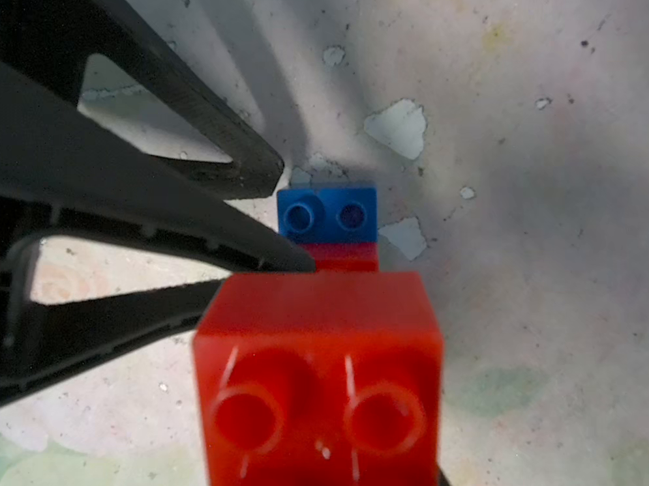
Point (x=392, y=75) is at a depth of 15 centimeters.
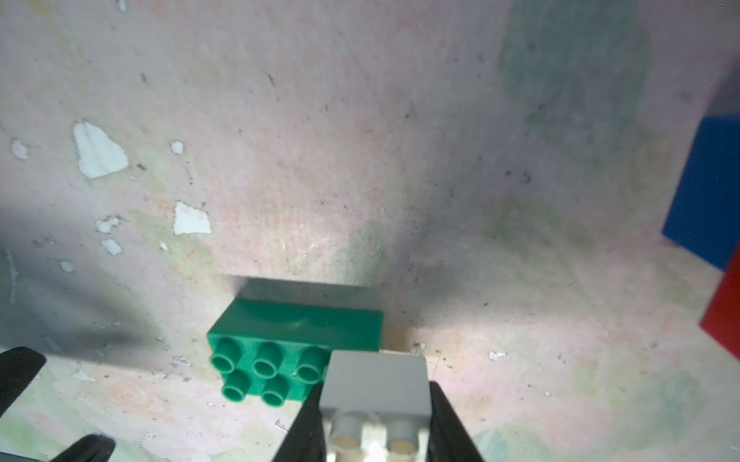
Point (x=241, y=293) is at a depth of 12 centimeters.
